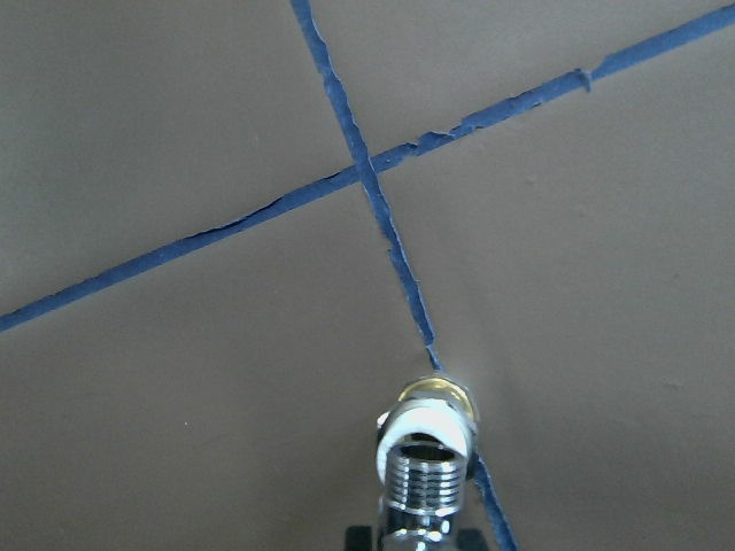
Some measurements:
Could you tell me how far apart the spot at pixel column 365, row 63 and the spot at pixel column 579, row 515 really are? (Unit: inches)
It's about 10.7 inches.
Could you tell me how far apart the spot at pixel column 280, row 470 and the spot at pixel column 161, row 321 really are? (Unit: inches)
It's about 4.5 inches.
Could you tell me how far apart the spot at pixel column 378, row 131 and the spot at pixel column 351, row 17 really are? (Unit: inches)
It's about 2.7 inches.
Range to the spot at pixel column 157, row 532? (Unit: inches)
I'd say 12.7 inches.
For this image, determine the depth of the spot at pixel column 351, row 17. (Unit: inches)
It's about 12.0 inches away.
ok so the spot at pixel column 161, row 321 and the spot at pixel column 579, row 515, which one is further away from the camera in this shot
The spot at pixel column 161, row 321 is further away.
In this picture, how far from the camera is the spot at pixel column 365, row 63? (Unit: inches)
It's about 11.9 inches away.
